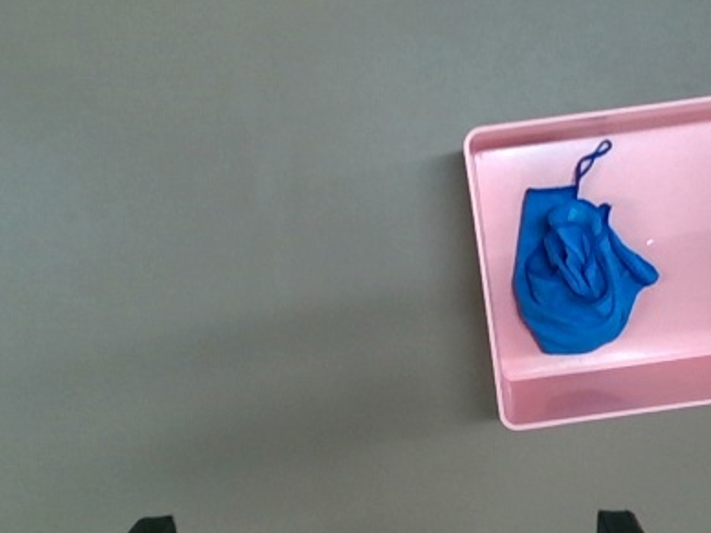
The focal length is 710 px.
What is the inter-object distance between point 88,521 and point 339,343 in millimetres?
309

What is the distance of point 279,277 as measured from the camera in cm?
66.8

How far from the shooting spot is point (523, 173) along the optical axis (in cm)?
62.7

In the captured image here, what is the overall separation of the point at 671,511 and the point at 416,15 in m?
0.521

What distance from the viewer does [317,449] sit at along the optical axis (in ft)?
2.248

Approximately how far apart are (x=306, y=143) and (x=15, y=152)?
0.269 meters

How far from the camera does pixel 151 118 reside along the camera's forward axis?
0.664 metres

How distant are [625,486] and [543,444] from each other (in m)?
0.090

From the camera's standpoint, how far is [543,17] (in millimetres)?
608

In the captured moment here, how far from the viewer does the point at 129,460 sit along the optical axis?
2.330 ft

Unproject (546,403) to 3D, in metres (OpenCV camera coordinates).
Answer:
(0.165, 0.118, 0.595)

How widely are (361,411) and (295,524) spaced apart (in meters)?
0.133

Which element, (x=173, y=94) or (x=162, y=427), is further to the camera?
(x=162, y=427)

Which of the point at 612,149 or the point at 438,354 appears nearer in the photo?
the point at 612,149

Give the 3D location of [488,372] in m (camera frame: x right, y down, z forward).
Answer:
(0.125, 0.100, 0.655)

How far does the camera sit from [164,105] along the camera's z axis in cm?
66.1

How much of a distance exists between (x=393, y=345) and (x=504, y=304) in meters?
0.110

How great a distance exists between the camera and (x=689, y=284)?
619mm

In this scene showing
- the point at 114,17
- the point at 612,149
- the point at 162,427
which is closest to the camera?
the point at 612,149

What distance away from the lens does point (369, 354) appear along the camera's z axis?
0.667 meters

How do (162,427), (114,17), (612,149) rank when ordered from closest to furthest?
(612,149) < (114,17) < (162,427)

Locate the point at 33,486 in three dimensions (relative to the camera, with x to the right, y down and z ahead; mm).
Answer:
(-312, 215, 727)

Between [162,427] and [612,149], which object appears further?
[162,427]
